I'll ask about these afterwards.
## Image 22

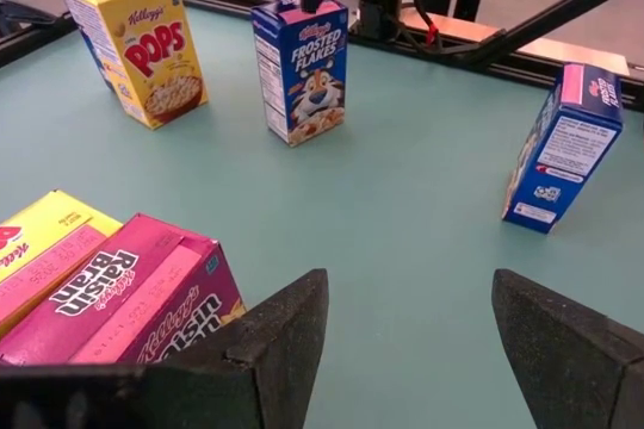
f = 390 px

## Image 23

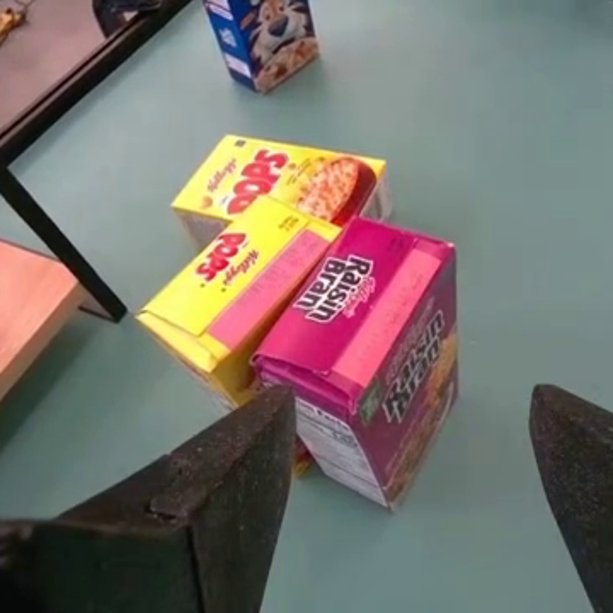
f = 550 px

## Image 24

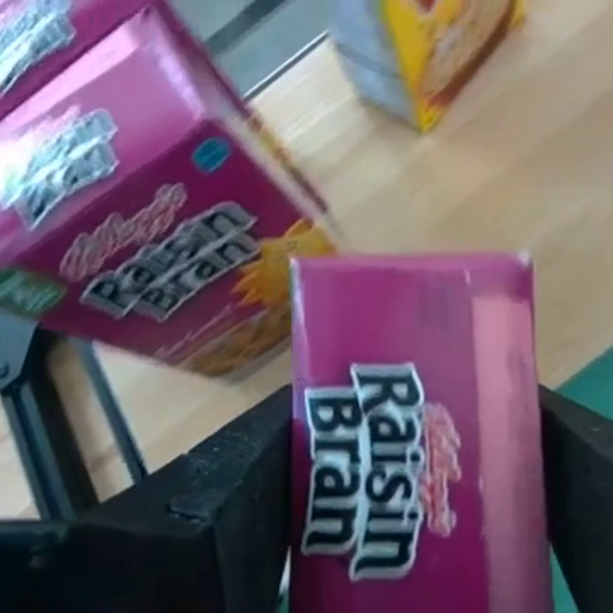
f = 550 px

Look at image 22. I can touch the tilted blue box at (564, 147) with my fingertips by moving 0.124 meters right, 0.009 meters up and 0.180 meters forward.
